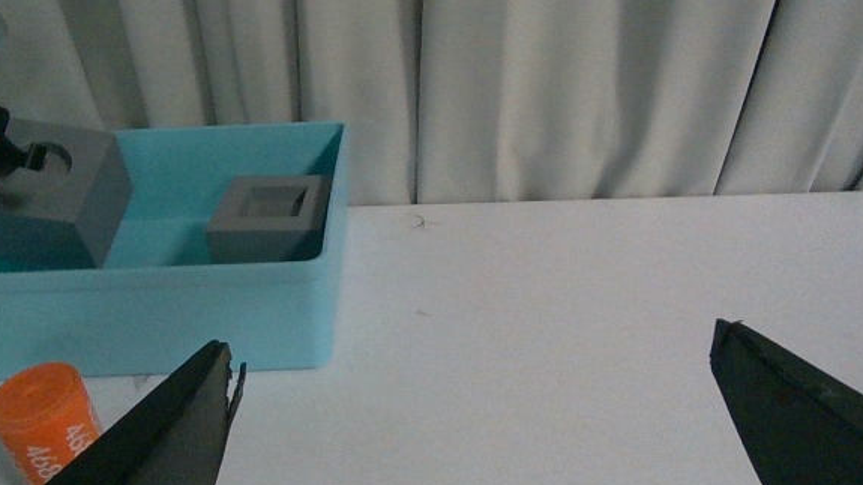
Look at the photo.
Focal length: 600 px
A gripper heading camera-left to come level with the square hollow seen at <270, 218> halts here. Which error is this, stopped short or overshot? Stopped short.
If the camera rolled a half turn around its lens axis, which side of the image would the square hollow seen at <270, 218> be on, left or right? Right.
